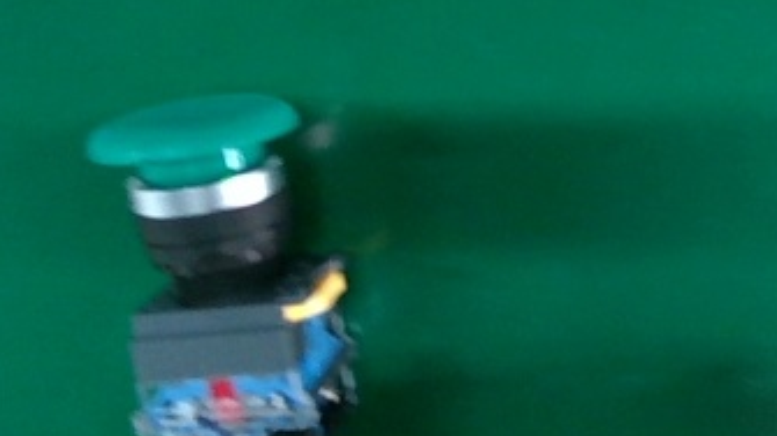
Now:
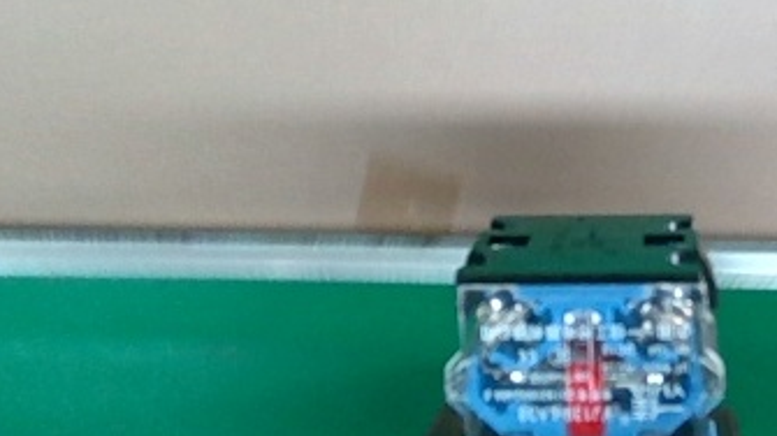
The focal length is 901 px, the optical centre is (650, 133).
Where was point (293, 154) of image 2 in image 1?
out of view
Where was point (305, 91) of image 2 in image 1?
out of view
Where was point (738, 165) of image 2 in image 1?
out of view
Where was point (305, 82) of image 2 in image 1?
out of view
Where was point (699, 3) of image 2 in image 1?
out of view
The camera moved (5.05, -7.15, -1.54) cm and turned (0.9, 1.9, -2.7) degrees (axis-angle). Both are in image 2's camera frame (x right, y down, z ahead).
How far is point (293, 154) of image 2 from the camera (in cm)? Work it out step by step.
Match in image 1: out of view, so can't triangulate
Estimated depth ≈ 27.8 cm
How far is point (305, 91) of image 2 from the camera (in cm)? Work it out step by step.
Match in image 1: out of view, so can't triangulate
Estimated depth ≈ 27.5 cm
